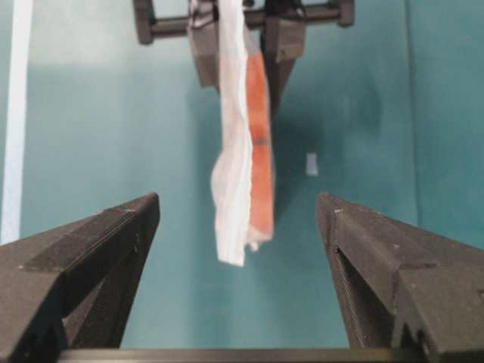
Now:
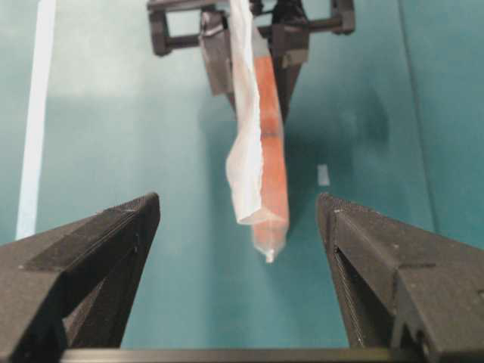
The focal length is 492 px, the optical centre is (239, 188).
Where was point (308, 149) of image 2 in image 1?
[299, 136]
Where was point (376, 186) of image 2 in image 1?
[365, 178]
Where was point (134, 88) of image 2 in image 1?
[120, 62]
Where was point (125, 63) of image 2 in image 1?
[111, 35]
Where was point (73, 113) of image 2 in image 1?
[56, 88]
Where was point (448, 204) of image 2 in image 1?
[434, 198]
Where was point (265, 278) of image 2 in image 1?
[251, 267]
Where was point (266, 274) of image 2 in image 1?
[251, 263]
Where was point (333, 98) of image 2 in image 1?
[327, 83]
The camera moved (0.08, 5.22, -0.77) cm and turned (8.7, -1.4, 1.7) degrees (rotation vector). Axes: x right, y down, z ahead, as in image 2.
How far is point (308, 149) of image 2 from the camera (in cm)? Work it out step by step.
Same point in image 1: (299, 136)
Lens distortion: small
With the camera's turn undone = (299, 136) rotated by (-8.7, 1.4, -1.7) degrees = (310, 209)
Disparity in y = 209 - 149 = 60 px
Pixels from centre = 209 - 188 = 21 px
Depth = (focal length * move down - pixels from centre * move ahead) / disparity = (492 * 5.22 - 21 * (-0.77)) / 60 = (2568.24 - (-16.17)) / 60 = 2584.41 / 60 = 43.1 cm
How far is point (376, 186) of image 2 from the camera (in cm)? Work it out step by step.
Same point in image 1: (365, 178)
Lens distortion: small
With the camera's turn undone = (365, 178) rotated by (-8.7, 1.4, -1.7) degrees = (380, 249)
Disparity in y = 249 - 186 = 63 px
Pixels from centre = 249 - 188 = 61 px
Depth = (focal length * move down - pixels from centre * move ahead) / disparity = (492 * 5.22 - 61 * (-0.77)) / 63 = (2568.24 - (-46.97)) / 63 = 2615.21 / 63 = 41.5 cm
